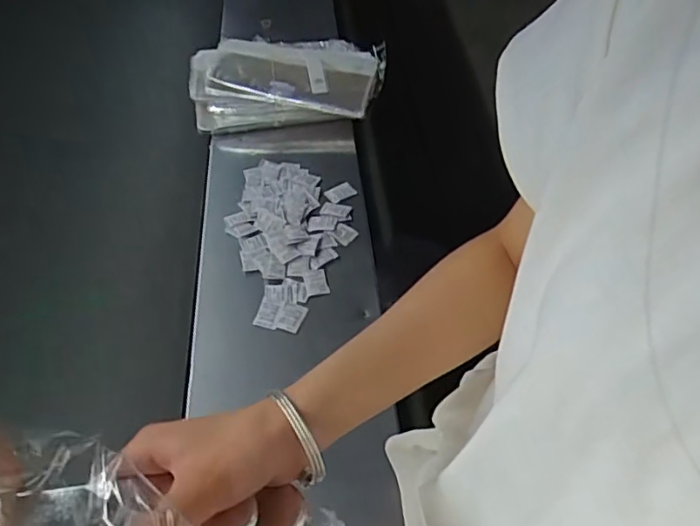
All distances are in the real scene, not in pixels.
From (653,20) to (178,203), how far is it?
96.5 cm

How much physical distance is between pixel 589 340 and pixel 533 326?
49 millimetres

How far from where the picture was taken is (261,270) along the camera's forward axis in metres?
0.788

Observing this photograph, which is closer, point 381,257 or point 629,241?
point 629,241

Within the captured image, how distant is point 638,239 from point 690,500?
9.6 cm

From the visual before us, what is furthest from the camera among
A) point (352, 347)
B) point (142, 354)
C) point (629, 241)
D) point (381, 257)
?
point (381, 257)

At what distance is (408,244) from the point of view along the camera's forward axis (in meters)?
1.494

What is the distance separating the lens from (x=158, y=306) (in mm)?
1178

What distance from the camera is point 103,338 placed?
113.3cm

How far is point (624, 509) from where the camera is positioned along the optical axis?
9.42 inches

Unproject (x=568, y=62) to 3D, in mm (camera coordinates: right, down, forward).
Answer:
(101, -93, 271)

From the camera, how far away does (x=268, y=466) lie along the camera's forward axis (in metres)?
0.310

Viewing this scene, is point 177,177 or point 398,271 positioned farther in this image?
point 398,271

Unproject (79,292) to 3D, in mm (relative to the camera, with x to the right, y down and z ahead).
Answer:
(-510, 55, 1104)

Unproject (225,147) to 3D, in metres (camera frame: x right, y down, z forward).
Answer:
(-0.215, -0.200, 1.015)

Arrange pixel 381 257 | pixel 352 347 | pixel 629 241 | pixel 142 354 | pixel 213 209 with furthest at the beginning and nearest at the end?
pixel 381 257 > pixel 142 354 > pixel 213 209 > pixel 352 347 > pixel 629 241

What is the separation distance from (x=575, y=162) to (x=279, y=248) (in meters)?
0.582

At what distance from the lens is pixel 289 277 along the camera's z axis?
776 millimetres

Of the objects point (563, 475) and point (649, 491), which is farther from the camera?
point (563, 475)

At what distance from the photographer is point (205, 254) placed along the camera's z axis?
80.4 centimetres

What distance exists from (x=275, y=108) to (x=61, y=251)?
0.466 m

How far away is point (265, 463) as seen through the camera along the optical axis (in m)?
0.308

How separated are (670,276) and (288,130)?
0.851 metres
